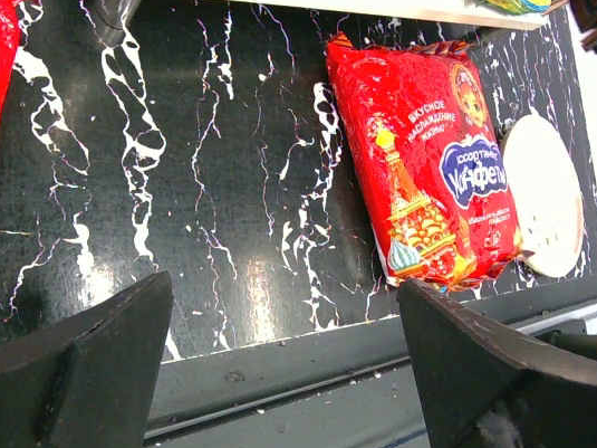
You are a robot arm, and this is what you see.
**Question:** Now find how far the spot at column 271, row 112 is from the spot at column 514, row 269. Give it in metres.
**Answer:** Close to 0.355 m.

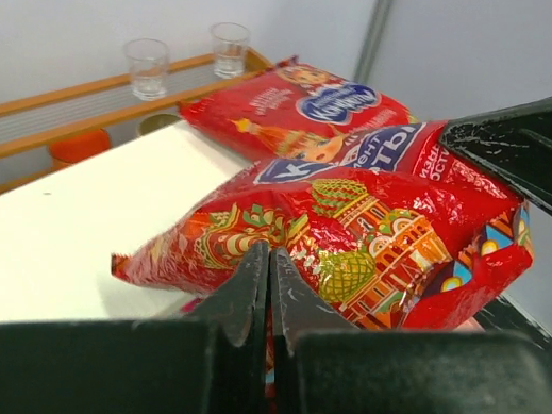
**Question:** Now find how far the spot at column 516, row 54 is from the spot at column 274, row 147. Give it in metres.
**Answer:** Close to 0.547 m.

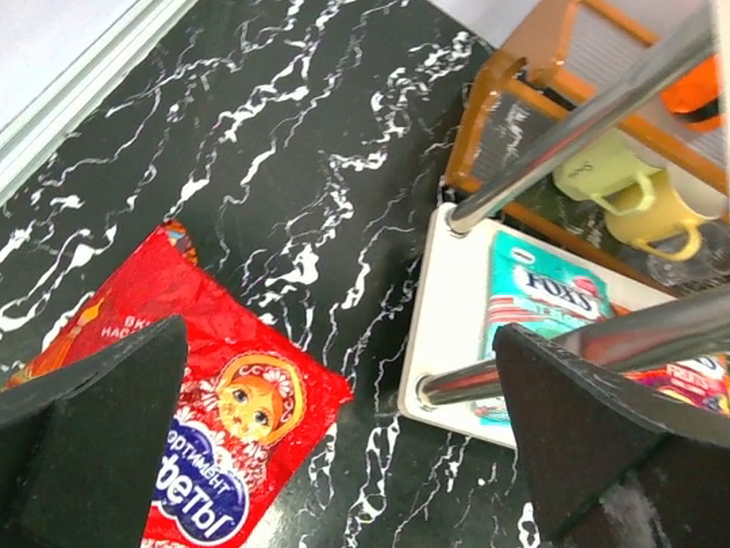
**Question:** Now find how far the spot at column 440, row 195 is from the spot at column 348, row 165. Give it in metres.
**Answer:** Close to 0.107 m.

